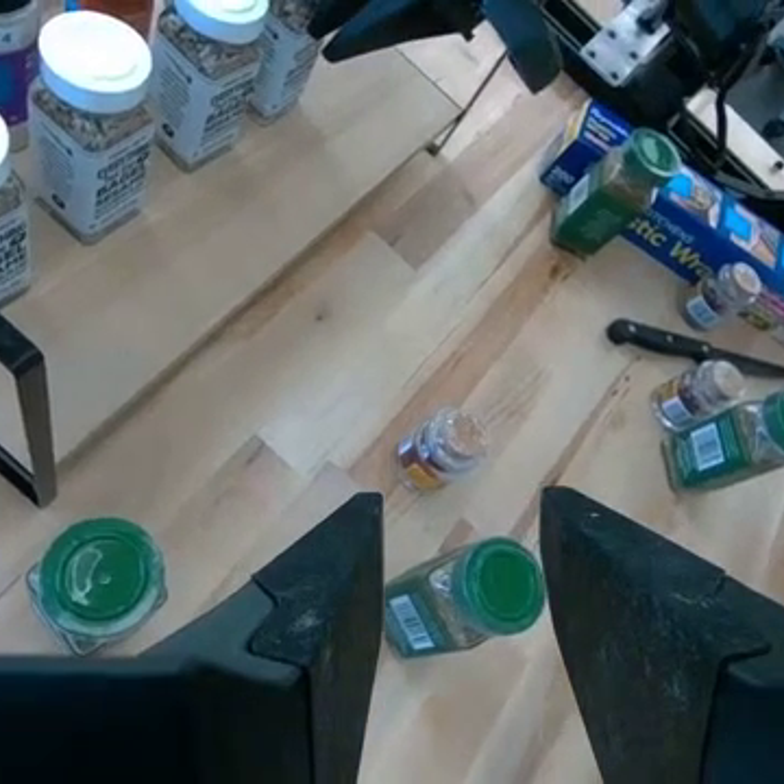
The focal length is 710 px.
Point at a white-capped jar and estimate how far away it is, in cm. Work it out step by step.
Location: (92, 116)
Edge pixels: (31, 127), (153, 127)
Apparent span = 153 - 31 = 122 px
Actual span ~ 5.3 cm
Depth = focal length * actual span / apparent span = 710 * 5.3 / 122 = 30.8 cm
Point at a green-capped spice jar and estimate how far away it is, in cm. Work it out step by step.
Location: (464, 599)
Edge pixels: (447, 553), (476, 645)
Apparent span = sqrt((476 - 447)**2 + (645 - 553)**2) = 96 px
Actual span ~ 4.4 cm
Depth = focal length * actual span / apparent span = 710 * 4.4 / 96 = 32.5 cm
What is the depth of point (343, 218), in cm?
46.4
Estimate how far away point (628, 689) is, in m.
0.07
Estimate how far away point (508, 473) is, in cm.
48.4
